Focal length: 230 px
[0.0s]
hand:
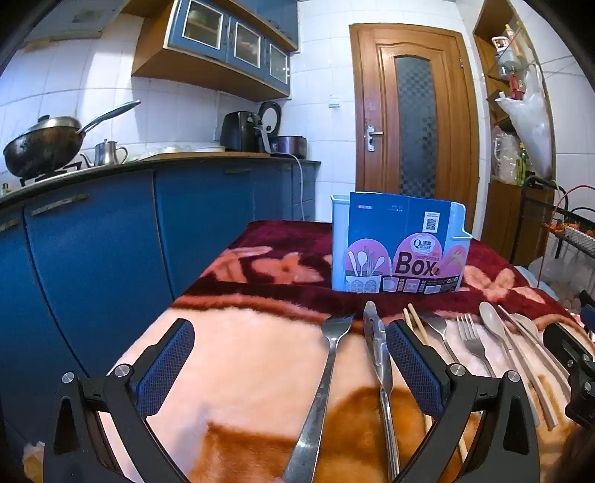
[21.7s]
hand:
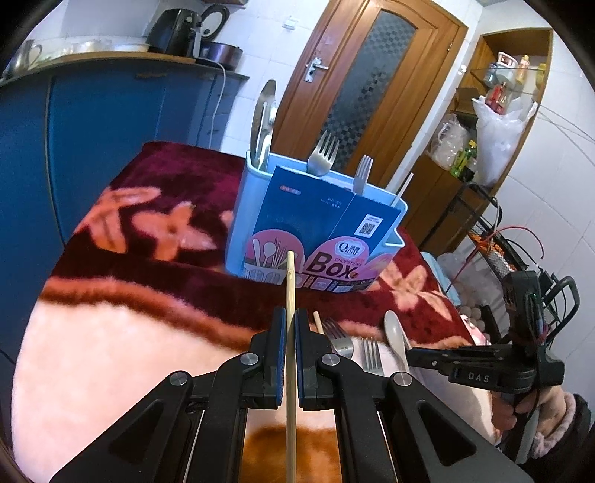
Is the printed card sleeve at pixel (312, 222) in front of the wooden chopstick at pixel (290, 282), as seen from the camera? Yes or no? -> no
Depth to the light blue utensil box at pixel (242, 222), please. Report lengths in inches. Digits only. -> 7.4
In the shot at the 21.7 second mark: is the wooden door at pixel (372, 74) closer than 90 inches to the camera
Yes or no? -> yes
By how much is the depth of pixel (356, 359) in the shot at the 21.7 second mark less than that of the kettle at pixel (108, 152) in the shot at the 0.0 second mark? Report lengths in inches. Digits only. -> 17.2
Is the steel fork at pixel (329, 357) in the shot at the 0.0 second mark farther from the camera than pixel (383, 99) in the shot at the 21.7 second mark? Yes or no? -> no
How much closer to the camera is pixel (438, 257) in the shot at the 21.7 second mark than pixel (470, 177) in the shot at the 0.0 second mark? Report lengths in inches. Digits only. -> 19.2
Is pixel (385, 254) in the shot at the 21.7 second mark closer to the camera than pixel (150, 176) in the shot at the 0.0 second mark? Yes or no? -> yes
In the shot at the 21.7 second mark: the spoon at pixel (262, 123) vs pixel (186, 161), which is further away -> pixel (186, 161)
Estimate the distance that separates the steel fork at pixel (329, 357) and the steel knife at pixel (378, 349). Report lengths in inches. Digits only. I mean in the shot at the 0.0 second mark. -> 1.7
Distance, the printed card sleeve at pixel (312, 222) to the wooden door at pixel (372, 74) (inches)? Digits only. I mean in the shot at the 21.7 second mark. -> 55.5
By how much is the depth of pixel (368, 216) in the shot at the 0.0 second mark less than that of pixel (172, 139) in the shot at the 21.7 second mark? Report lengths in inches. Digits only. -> 22.0
